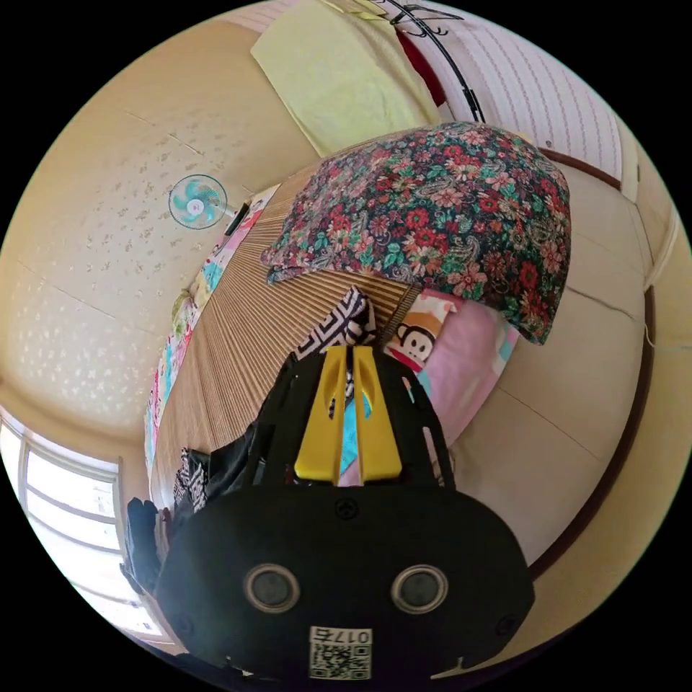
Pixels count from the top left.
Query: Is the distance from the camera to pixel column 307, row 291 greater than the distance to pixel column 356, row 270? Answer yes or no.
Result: yes
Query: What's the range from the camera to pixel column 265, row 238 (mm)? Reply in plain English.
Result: By my estimate, pixel column 265, row 238 is 637 millimetres from the camera.
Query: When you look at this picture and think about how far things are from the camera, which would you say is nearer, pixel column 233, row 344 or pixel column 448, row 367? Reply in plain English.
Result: Between pixel column 233, row 344 and pixel column 448, row 367, the one closer to the camera is pixel column 448, row 367.
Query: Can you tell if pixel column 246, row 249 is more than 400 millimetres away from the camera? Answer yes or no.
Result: yes
